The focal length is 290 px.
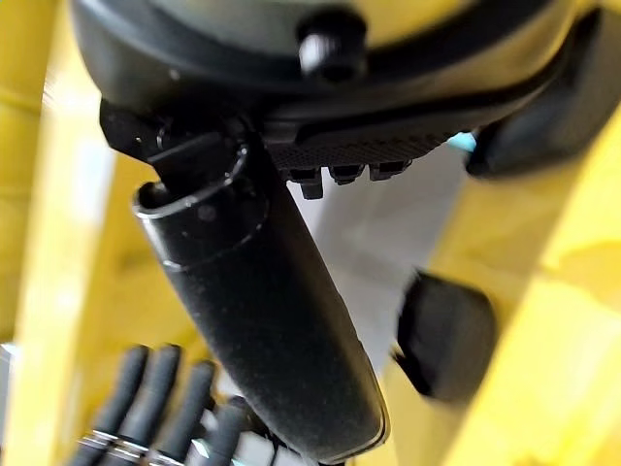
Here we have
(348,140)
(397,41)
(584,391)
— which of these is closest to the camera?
(397,41)

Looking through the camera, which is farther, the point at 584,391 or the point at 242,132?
the point at 584,391

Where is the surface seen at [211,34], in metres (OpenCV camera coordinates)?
(-0.014, -0.030, 0.042)

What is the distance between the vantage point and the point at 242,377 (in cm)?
6.4

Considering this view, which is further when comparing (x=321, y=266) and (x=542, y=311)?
(x=542, y=311)

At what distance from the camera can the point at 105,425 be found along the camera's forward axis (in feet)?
0.510

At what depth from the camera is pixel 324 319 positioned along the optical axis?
6.3 centimetres

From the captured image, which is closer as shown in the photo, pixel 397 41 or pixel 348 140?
pixel 397 41

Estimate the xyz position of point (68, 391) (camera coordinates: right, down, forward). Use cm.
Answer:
(-19.3, 11.9, 23.3)

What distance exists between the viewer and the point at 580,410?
169mm

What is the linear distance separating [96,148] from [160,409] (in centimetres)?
17.3

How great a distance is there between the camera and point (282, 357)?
0.063 m

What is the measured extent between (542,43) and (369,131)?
0.030m

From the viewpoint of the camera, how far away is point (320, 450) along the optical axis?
7.8 centimetres

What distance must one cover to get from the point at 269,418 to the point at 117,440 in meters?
0.135

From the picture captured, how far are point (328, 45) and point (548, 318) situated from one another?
0.859ft

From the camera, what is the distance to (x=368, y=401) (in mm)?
75

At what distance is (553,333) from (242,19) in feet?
0.870

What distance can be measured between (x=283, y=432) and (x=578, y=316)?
0.221 metres

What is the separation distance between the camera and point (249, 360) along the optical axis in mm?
62

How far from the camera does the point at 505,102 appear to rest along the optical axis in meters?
0.055

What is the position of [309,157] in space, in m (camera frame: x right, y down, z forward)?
(0.000, -0.021, 0.073)

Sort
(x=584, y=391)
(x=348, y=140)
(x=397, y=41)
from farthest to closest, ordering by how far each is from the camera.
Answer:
(x=584, y=391), (x=348, y=140), (x=397, y=41)
